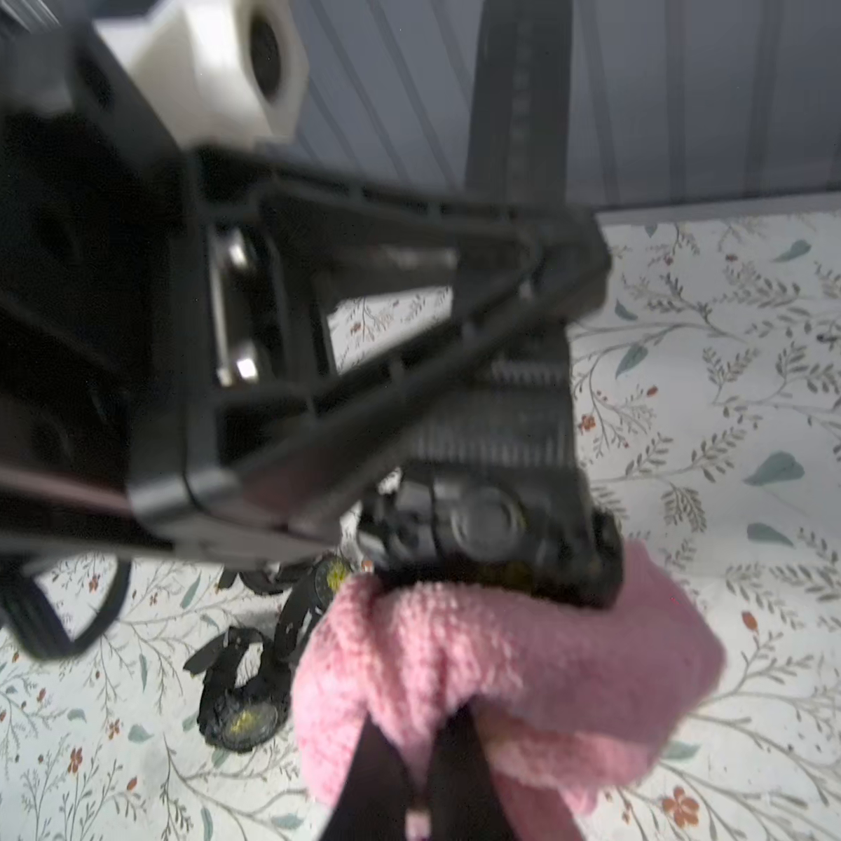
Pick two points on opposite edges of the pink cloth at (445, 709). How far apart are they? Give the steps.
Actual size ≈ 9.0 cm
Endpoints: (295, 728), (720, 676)
Size in pixels = √((720 - 295)² + (728 - 676)²) = 428 px
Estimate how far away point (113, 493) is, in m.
0.073
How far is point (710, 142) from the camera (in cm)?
39.3
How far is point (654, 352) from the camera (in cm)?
36.5
